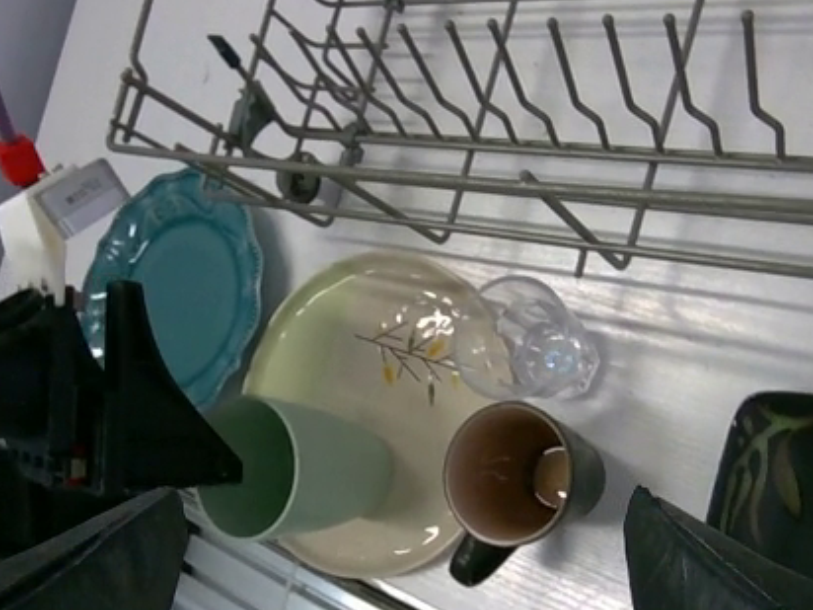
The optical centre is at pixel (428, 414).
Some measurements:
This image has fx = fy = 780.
Give the coordinates of the pale green cup relative to where the fingertips meet when the gripper is closed, in inches, camera axes x right, y up, z forward. -> (-2.1, -0.4, 10.0)
